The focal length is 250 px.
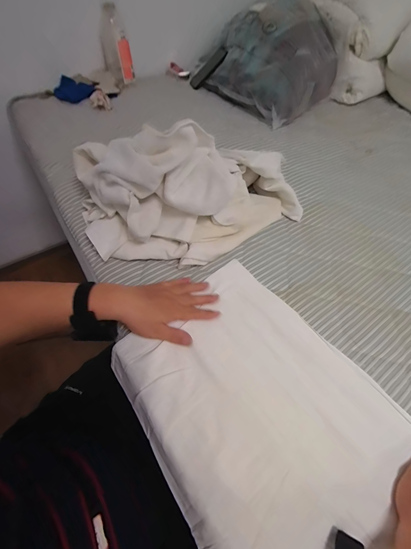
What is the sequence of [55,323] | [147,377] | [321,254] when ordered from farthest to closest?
1. [321,254]
2. [147,377]
3. [55,323]

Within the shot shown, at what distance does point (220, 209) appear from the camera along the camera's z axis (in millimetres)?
517

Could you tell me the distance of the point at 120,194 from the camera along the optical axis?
19.15 inches

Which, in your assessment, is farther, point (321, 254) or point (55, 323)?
point (321, 254)

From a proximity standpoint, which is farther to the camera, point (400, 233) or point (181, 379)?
point (400, 233)

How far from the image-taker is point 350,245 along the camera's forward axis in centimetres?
61.9

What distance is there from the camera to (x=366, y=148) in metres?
0.903

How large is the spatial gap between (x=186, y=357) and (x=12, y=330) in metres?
0.257

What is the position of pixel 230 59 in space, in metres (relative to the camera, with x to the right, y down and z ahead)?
(0.092, -0.789, 0.917)

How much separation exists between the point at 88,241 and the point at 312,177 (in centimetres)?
67.8

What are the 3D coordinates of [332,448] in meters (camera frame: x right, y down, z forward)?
(0.190, 0.259, 0.374)

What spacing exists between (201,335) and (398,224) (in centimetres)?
62.1

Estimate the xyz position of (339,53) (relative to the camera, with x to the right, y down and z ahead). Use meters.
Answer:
(0.489, -0.808, 0.914)

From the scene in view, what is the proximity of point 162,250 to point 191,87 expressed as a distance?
865 mm

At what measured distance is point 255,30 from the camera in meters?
0.859

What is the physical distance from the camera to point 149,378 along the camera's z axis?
1.347ft

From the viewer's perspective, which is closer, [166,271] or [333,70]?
[166,271]

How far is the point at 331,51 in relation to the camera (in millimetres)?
926

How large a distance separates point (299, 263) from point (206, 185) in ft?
0.923

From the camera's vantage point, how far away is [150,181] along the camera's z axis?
0.453 metres

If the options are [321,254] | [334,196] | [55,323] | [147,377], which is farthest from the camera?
[334,196]

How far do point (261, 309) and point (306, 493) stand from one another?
0.279m

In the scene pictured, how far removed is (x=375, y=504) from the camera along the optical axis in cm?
34.5
